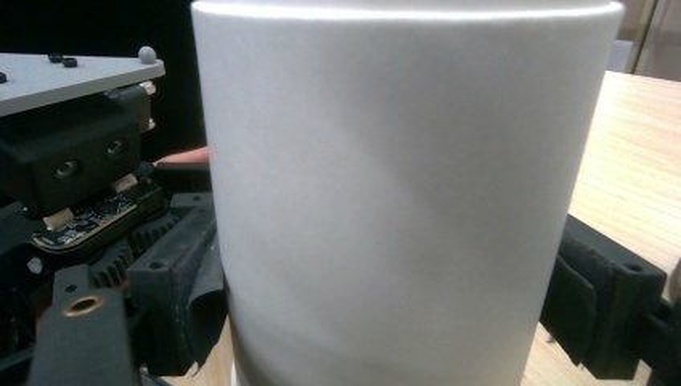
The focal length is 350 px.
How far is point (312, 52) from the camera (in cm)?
4.0
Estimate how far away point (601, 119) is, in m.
0.373
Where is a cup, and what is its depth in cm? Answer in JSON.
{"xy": [402, 193], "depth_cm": 4.5}
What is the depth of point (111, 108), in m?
0.138
